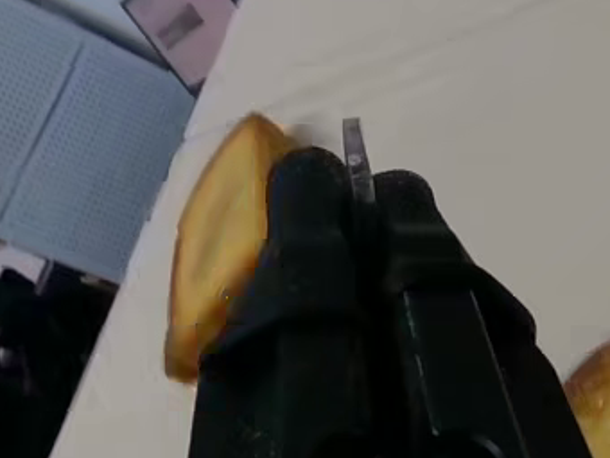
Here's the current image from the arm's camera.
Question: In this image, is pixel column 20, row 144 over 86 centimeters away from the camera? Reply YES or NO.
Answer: YES

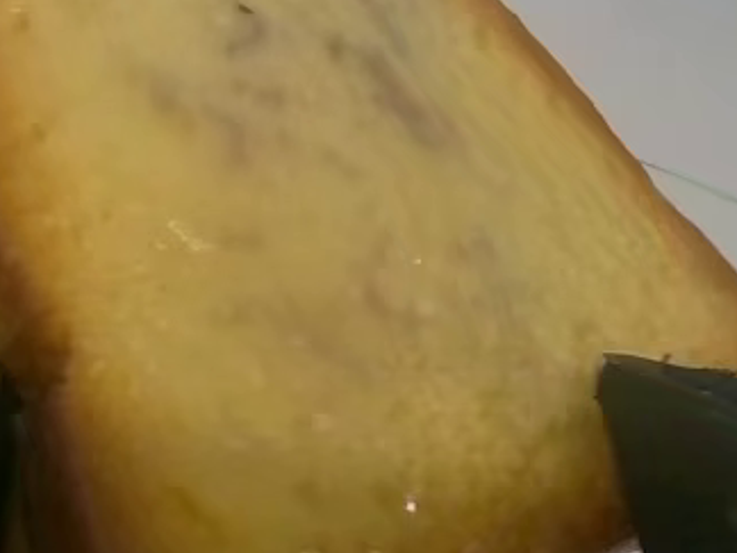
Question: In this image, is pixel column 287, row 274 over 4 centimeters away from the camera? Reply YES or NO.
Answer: YES

